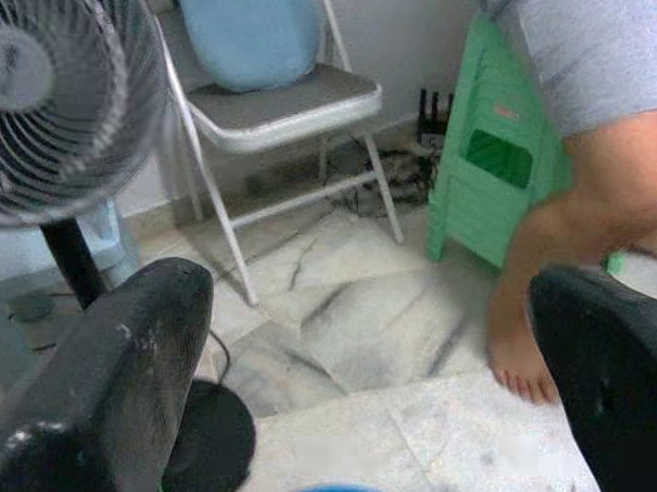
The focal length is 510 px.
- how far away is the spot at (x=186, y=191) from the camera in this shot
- 140.1cm
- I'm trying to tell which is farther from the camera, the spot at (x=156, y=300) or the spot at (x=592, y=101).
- the spot at (x=592, y=101)
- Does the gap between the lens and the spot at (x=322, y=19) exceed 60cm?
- yes
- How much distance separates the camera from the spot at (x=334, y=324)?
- 107.7cm
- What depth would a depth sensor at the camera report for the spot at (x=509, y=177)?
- 99.7cm
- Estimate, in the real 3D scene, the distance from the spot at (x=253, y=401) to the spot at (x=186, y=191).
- 67.8cm
